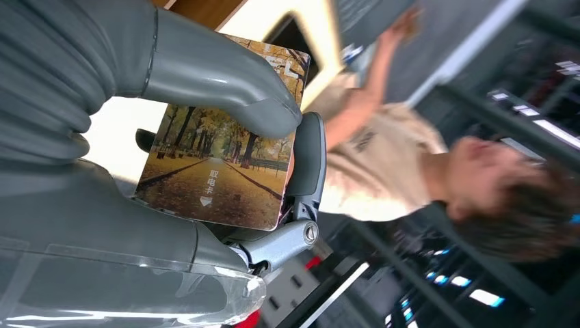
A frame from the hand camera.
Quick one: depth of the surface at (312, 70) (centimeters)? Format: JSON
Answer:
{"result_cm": 54.6}
